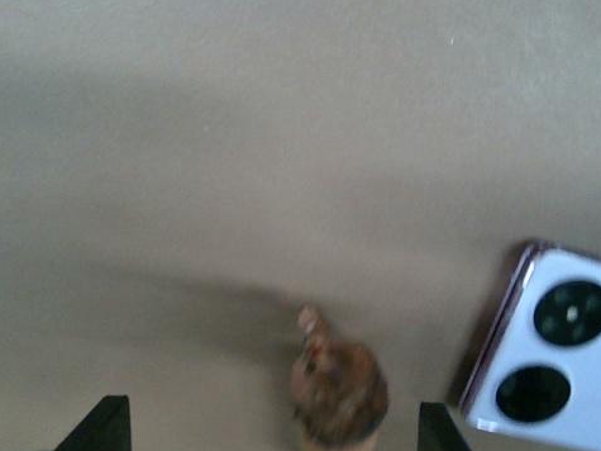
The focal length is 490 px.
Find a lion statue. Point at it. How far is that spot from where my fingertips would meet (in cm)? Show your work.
Where the fingertips would meet: pixel (275, 430), depth ~ 16.4 cm
Lion statue: pixel (337, 411), depth ~ 17.1 cm
Ahead = object depth - fingertip depth = 17.1 - 16.4 = 0.7 cm
Right of the fingertips ~ 2.1 cm
Down from the fingertips ~ -0.4 cm
Distance = sqrt(ahead**2 + right**2 + down**2) = sqrt(0.7**2 + 2.1**2 + (-0.4)**2) = 2.2 cm
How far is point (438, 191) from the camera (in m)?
0.191
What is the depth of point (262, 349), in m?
0.215
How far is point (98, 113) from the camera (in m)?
0.186
